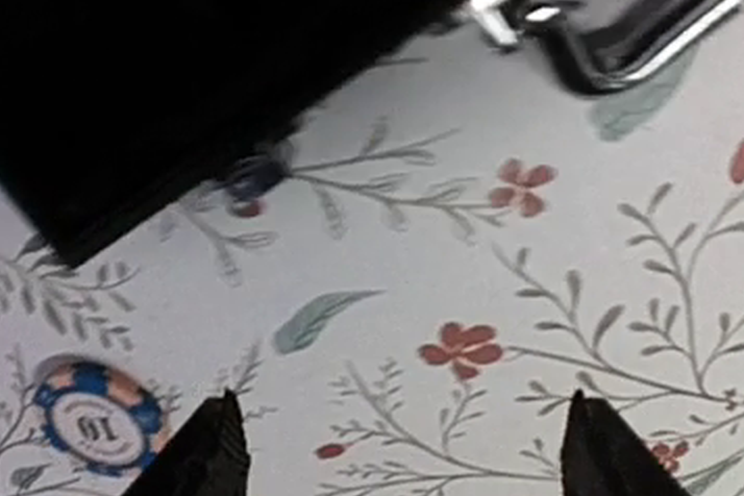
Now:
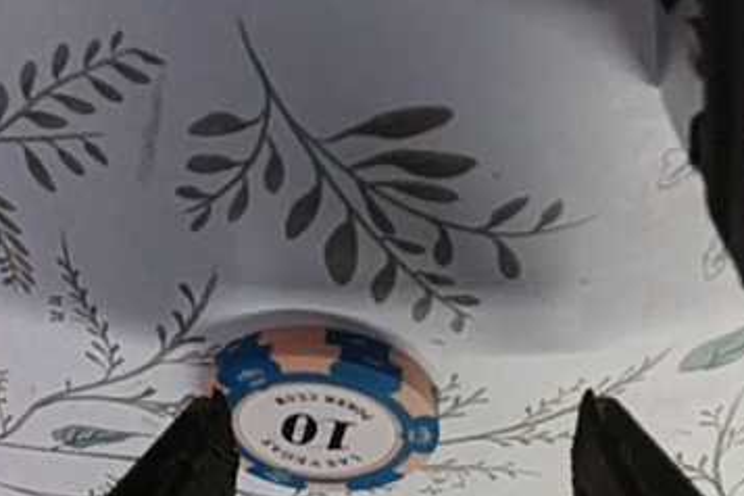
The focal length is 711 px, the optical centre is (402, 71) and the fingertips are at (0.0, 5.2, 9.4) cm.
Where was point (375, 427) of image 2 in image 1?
[118, 417]
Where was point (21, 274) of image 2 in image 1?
out of view
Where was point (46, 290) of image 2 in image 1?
out of view
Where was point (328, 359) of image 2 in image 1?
[67, 376]
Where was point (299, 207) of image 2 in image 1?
[23, 296]
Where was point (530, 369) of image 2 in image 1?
[183, 367]
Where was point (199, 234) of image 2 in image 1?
out of view
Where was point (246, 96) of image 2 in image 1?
out of view
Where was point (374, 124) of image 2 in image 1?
[26, 245]
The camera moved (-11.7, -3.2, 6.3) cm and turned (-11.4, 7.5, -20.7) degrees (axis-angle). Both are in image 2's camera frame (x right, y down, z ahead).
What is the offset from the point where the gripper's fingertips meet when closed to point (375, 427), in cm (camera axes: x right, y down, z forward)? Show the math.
Same point in image 1: (118, 417)
Lens distortion: too large to triangulate
Estimated depth ≈ 10.4 cm
Right of the camera ≈ -0.4 cm
Down from the camera ≈ 5.7 cm
Offset = (right, down, depth) - fingertips = (-0.4, 5.7, 10.4) - (0.0, 5.2, 9.4) = (-0.4, 0.5, 1.0) cm
Between the fingers? maybe
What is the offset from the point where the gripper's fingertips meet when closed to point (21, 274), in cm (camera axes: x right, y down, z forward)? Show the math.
Same point in image 1: out of view, so can't triangulate
Estimated depth ≈ 9.9 cm
Right of the camera ≈ -6.1 cm
Down from the camera ≈ 3.2 cm
Offset = (right, down, depth) - fingertips = (-6.1, 3.2, 9.9) - (0.0, 5.2, 9.4) = (-6.1, -2.0, 0.5) cm
Between the fingers? no
